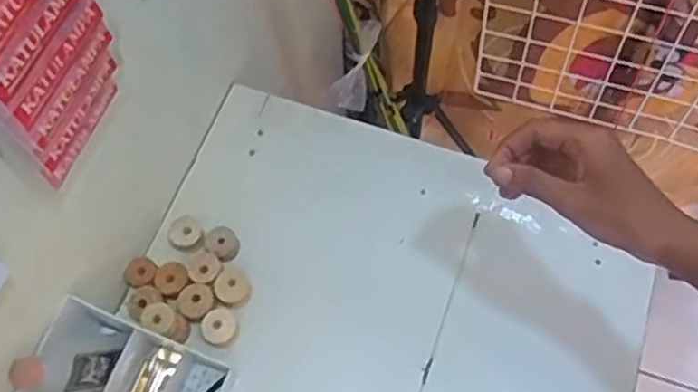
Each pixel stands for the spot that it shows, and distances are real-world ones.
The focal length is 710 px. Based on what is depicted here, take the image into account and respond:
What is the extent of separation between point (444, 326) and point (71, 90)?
40.5 centimetres

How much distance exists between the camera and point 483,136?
53.46 inches

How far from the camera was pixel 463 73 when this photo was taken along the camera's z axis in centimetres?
124.8

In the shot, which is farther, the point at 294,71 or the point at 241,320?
the point at 294,71

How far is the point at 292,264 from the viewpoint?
70.9cm

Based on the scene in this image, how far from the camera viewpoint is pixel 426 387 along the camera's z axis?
0.682 m

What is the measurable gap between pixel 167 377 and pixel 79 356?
99mm

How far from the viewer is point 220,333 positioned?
2.245 feet

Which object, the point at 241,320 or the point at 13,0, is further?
the point at 241,320

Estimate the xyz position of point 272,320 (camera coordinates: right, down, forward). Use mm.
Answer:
(-73, 120, 693)

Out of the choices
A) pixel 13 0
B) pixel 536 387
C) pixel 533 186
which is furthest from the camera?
pixel 536 387

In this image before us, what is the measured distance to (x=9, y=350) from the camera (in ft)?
1.864

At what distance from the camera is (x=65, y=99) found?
0.492 meters

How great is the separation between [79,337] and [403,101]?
0.653 m

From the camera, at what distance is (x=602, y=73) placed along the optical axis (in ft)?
3.189

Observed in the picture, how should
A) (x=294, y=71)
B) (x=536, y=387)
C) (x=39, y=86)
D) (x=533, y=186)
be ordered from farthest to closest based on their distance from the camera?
1. (x=294, y=71)
2. (x=536, y=387)
3. (x=533, y=186)
4. (x=39, y=86)

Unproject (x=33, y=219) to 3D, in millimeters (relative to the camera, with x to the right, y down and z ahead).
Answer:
(-233, 17, 531)

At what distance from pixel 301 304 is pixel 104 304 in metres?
0.184

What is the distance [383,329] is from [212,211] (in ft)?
0.704

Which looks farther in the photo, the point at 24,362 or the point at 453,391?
the point at 453,391

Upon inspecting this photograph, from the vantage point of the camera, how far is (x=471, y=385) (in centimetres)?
68.2

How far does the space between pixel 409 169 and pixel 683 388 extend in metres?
0.899

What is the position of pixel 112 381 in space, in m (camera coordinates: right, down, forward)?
(-0.215, 0.169, 0.660)
